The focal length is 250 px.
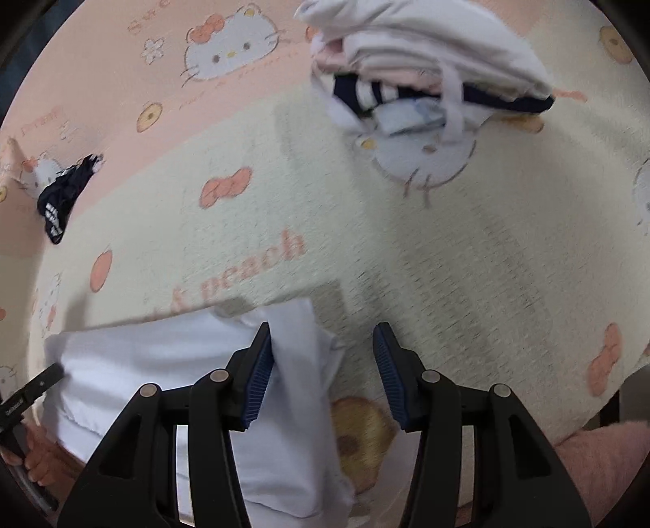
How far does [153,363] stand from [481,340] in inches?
7.50

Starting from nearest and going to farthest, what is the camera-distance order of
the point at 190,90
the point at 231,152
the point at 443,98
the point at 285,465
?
the point at 285,465
the point at 443,98
the point at 231,152
the point at 190,90

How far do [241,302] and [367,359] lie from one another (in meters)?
0.075

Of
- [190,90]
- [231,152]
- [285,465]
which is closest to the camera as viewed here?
[285,465]

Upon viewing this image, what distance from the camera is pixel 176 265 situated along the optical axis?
0.496ft

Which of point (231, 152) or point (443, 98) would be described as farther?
point (231, 152)

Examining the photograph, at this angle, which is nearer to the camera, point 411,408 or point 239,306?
point 411,408

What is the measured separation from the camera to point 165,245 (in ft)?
0.521

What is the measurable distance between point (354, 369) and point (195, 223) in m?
0.140

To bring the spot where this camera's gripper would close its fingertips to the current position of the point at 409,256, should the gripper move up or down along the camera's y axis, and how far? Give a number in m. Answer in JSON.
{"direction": "up", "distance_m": 0.043}

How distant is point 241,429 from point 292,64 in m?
0.292

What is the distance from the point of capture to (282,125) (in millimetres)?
163

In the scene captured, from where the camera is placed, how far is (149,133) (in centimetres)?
21.0

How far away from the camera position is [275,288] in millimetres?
133

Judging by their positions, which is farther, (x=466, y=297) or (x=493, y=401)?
(x=466, y=297)

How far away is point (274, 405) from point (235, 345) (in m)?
0.038

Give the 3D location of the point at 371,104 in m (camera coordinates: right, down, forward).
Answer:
(0.031, -0.110, 0.139)

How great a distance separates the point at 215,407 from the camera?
0.060m

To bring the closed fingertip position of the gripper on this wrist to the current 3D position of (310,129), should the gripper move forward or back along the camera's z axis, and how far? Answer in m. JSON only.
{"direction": "forward", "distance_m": 0.028}

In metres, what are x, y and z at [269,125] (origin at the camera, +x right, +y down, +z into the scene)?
(-0.043, -0.110, 0.165)

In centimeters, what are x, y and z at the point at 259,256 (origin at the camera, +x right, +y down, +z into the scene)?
(-3.7, -0.7, 14.0)

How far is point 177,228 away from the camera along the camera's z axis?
0.160 meters

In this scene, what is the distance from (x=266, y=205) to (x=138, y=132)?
0.268 meters

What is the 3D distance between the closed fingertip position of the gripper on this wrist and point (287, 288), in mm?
34

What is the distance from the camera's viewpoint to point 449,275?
0.115 meters

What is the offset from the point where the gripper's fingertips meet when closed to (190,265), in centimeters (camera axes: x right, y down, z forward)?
(-9.0, -3.9, 1.9)

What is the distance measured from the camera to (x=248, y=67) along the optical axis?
216mm
